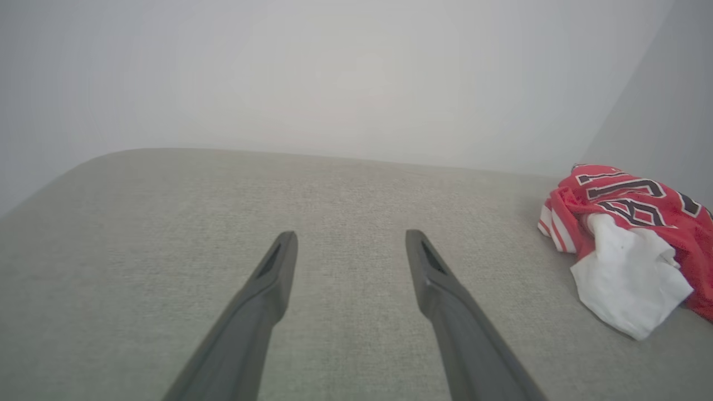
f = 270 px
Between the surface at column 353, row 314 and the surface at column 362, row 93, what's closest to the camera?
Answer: the surface at column 353, row 314
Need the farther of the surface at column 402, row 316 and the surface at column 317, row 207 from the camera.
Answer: the surface at column 317, row 207
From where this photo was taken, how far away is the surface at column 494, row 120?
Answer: 61.8 cm
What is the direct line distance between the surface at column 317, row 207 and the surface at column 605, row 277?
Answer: 27.1 cm
